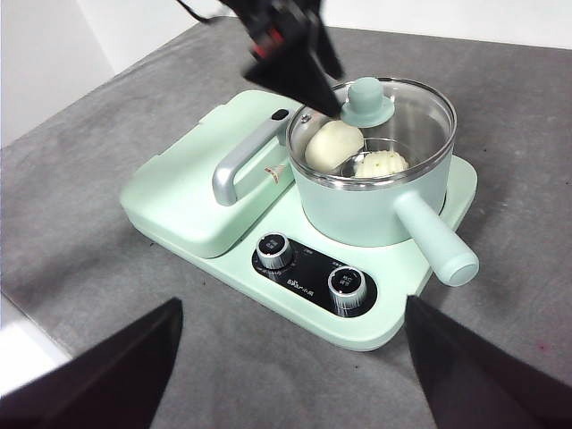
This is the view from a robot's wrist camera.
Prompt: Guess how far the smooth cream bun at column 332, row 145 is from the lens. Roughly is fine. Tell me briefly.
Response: The camera is 0.41 meters from the smooth cream bun at column 332, row 145.

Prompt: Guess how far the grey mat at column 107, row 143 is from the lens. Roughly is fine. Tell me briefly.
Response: The camera is 0.73 meters from the grey mat at column 107, row 143.

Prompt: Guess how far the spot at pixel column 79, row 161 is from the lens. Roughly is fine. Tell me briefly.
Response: The camera is 0.70 meters from the spot at pixel column 79, row 161.

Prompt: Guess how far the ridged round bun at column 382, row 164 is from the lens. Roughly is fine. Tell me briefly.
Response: The camera is 0.38 meters from the ridged round bun at column 382, row 164.

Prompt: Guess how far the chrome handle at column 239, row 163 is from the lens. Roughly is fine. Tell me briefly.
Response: The camera is 0.42 meters from the chrome handle at column 239, row 163.

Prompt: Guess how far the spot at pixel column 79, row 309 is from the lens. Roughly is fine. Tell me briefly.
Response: The camera is 0.48 meters from the spot at pixel column 79, row 309.

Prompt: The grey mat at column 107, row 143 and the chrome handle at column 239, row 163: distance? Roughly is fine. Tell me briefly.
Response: I get 0.42 meters.

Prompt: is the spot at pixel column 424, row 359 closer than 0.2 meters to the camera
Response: yes

